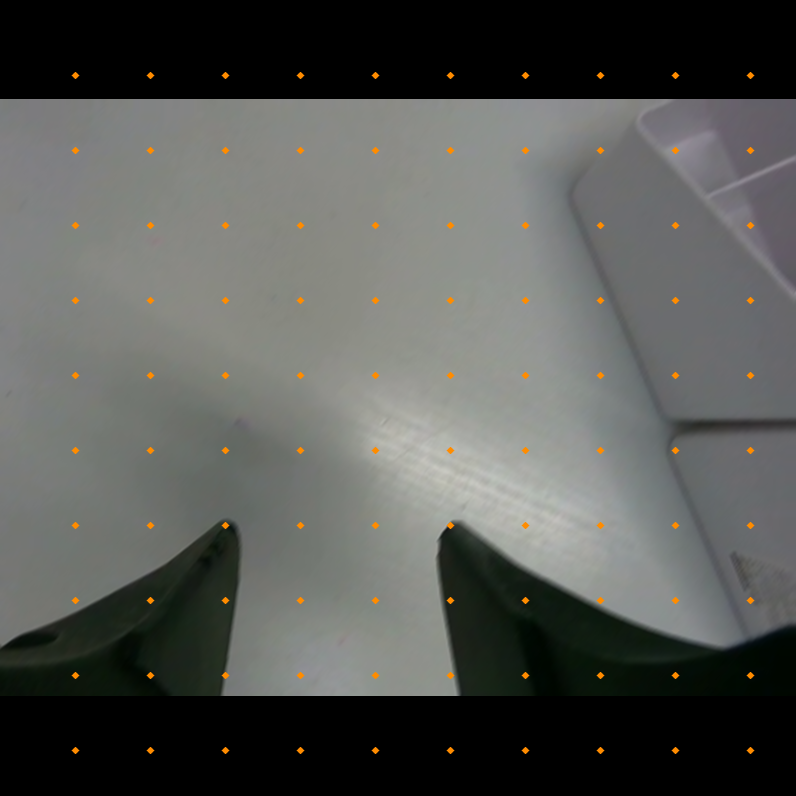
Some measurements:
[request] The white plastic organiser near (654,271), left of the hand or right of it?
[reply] Right.
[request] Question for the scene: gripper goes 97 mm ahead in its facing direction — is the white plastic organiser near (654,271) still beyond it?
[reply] Yes.
